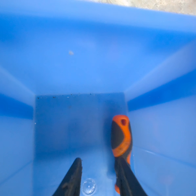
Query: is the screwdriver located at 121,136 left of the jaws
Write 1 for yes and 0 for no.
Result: 0
